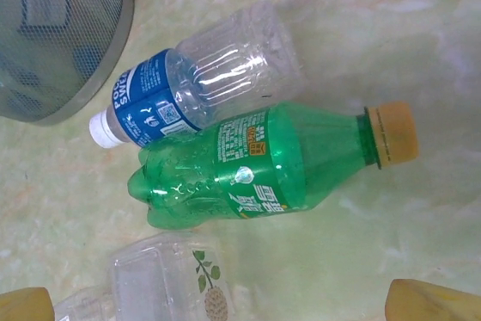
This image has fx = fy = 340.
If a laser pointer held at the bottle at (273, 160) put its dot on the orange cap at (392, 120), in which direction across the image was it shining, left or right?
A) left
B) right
B) right
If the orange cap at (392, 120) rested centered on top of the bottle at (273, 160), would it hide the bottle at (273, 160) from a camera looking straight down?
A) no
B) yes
A) no
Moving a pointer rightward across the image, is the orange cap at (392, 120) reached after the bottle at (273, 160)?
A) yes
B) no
A) yes
